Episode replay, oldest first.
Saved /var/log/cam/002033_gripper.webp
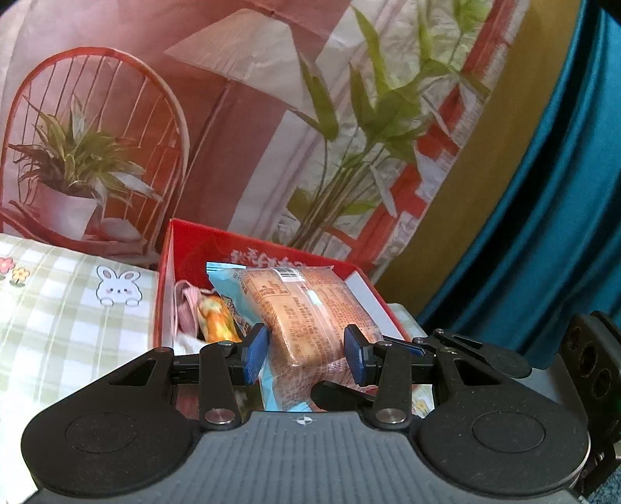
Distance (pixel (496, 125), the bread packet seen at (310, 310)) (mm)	765
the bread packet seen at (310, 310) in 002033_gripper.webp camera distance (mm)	169
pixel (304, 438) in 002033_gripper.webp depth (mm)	53
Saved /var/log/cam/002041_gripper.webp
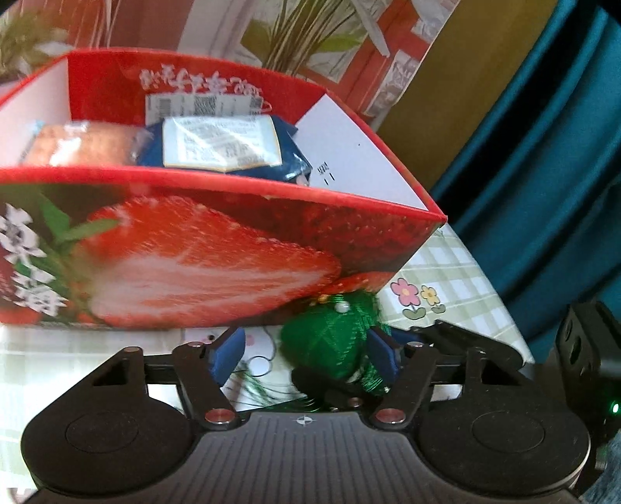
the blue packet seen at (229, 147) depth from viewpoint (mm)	197
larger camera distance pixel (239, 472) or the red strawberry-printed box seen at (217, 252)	red strawberry-printed box seen at (217, 252)
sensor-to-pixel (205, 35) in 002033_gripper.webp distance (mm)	315
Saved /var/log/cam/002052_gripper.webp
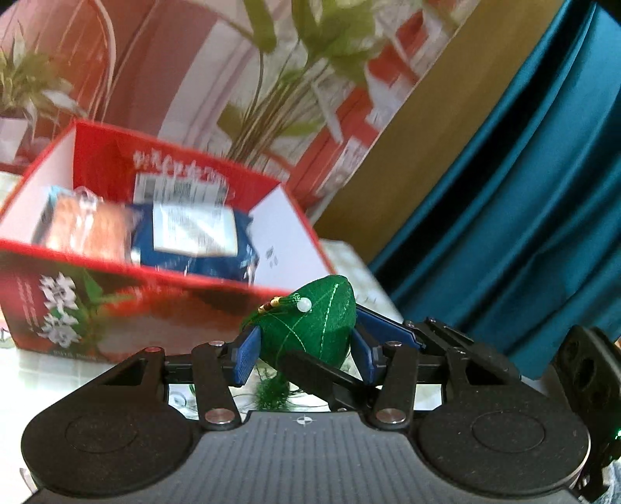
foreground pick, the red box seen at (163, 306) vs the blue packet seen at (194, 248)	red box
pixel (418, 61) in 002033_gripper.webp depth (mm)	424
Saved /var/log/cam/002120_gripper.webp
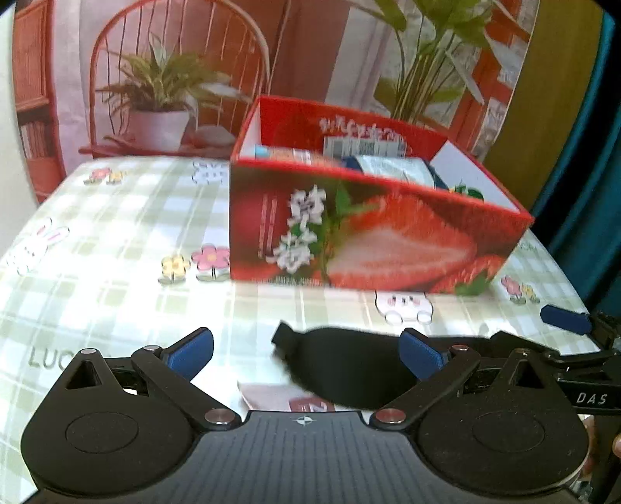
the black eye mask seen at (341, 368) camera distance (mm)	212
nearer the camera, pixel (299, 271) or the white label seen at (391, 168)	pixel (299, 271)
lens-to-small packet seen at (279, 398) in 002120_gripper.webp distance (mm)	198
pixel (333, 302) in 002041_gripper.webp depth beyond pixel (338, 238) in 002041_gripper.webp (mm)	39
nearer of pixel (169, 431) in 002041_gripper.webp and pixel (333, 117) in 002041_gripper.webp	pixel (169, 431) in 002041_gripper.webp
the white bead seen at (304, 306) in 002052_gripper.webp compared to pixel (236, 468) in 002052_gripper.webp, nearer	pixel (236, 468) in 002052_gripper.webp
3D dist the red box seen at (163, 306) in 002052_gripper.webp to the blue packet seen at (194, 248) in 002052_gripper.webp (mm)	99
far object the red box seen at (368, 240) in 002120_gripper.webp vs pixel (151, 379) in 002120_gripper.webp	red box seen at (368, 240) in 002120_gripper.webp
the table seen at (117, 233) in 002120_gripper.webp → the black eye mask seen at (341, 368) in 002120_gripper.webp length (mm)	290
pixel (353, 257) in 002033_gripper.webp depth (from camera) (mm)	666
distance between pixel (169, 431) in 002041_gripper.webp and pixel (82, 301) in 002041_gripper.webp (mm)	125
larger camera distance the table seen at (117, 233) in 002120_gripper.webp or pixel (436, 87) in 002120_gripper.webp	pixel (436, 87) in 002120_gripper.webp
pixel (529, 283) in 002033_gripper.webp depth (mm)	491
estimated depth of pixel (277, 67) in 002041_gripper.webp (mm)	399
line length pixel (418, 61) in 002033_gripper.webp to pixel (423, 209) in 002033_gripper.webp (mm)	333
